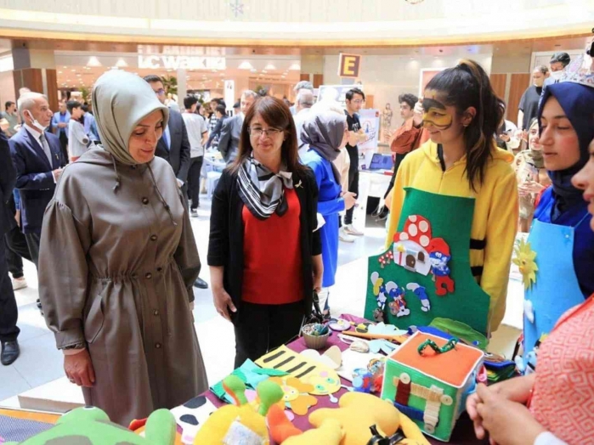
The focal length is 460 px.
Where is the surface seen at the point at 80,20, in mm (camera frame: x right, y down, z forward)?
(-5397, -5026, 11416)

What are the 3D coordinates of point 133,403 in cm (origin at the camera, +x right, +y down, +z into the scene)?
(-58, 64, 162)

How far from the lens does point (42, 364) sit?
304 centimetres

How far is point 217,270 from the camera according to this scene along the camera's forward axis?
206cm

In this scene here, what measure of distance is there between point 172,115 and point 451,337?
3.59m

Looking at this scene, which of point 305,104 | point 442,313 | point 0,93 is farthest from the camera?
point 0,93

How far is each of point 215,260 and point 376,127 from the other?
5774mm

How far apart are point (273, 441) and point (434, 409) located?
0.42 m

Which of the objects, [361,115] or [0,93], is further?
[0,93]

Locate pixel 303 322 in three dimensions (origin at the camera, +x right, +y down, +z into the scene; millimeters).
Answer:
(29, 432, 1979)

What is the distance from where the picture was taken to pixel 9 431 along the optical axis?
120cm

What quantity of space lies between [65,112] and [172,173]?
8.41 meters

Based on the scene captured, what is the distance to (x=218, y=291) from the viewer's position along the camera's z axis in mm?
2029

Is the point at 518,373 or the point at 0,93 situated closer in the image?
the point at 518,373

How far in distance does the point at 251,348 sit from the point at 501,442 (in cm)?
130

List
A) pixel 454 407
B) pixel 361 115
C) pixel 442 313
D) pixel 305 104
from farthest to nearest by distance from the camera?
pixel 361 115, pixel 305 104, pixel 442 313, pixel 454 407

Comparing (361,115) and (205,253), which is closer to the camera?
(205,253)

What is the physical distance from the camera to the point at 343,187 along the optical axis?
4.71 metres

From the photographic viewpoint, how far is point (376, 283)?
1.88 m

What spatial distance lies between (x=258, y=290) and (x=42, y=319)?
252 cm

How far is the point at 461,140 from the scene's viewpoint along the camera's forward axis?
1.64 metres

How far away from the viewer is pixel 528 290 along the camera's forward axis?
56.9 inches

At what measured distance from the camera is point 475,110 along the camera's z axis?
161 cm
